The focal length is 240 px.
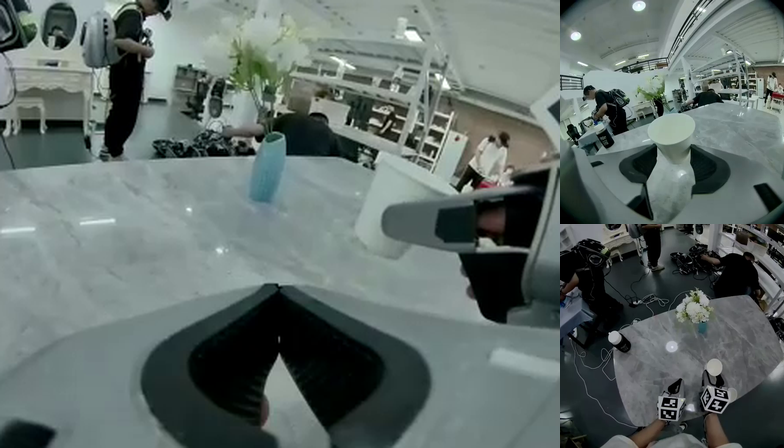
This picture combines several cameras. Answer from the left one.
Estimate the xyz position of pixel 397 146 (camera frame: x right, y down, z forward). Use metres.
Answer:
(0.907, -0.560, 1.617)

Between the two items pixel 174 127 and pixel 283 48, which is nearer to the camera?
pixel 283 48

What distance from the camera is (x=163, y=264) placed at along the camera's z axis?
0.253 metres

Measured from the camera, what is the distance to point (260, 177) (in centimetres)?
40.7

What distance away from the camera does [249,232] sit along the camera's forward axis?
34.7cm

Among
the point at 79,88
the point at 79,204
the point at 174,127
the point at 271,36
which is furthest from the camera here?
the point at 174,127

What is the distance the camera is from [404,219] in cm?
14.6

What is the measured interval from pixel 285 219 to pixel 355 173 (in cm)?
47.4

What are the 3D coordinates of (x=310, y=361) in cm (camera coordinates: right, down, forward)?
(1.2, 5.5, 9.2)

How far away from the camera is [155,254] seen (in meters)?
0.261

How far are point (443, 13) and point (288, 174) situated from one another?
361.8cm

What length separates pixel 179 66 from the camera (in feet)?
12.885

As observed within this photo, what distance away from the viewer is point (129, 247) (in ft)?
0.839

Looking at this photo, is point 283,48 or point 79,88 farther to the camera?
point 79,88

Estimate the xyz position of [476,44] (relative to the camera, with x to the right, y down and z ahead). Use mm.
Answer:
(3127, -2591, 2333)

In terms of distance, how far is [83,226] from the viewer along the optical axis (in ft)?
0.827

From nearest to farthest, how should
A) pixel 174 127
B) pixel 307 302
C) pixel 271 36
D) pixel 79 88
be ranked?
pixel 307 302
pixel 271 36
pixel 79 88
pixel 174 127

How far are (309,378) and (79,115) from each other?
337.6cm

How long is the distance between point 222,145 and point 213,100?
133.2 centimetres

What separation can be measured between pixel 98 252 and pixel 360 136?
2062mm

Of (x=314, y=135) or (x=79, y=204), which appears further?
(x=314, y=135)

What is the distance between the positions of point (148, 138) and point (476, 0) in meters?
4.380

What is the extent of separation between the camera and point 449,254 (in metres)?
0.424
